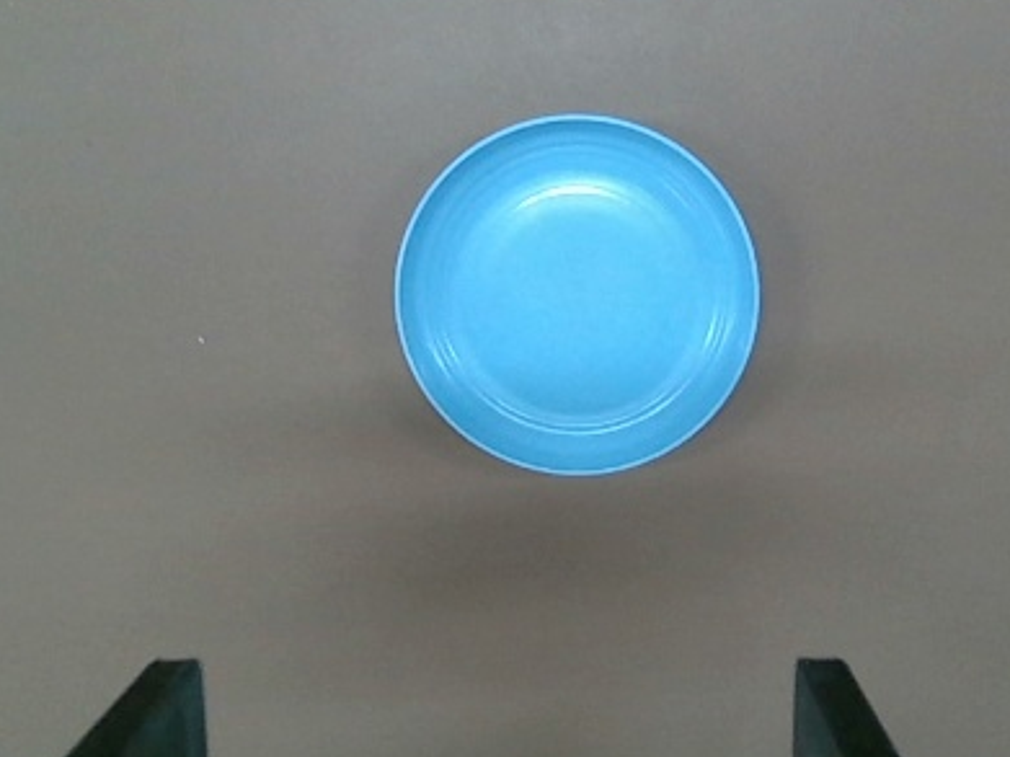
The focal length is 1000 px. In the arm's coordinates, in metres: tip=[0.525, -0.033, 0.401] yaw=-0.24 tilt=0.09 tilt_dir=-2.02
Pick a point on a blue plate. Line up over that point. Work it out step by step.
Blue plate: at (577, 272)
Going straight down, the gripper lands at: (560, 291)
Offset right in the image ~ 0.009 m
Offset up in the image ~ 0.010 m
Image right, in the arm's axes = (cos(yaw), sin(yaw)) = (cos(-0.24), sin(-0.24)) = (0.971, -0.238)
Image up, in the arm's axes = (-sin(yaw), cos(yaw)) = (0.238, 0.971)
Move = offset right * image right + offset up * image up = 0.009 * (0.971, -0.238) + 0.010 * (0.238, 0.971) = (0.011, 0.008) m
Goal = tip + move = (0.525, -0.033) + (0.011, 0.008) = (0.536, -0.025) m
Length of the move = sqrt(0.011**2 + 0.008**2) = 0.014 m
Already lined up (within 0.02 m)? 0.014 < 0.02, so yes
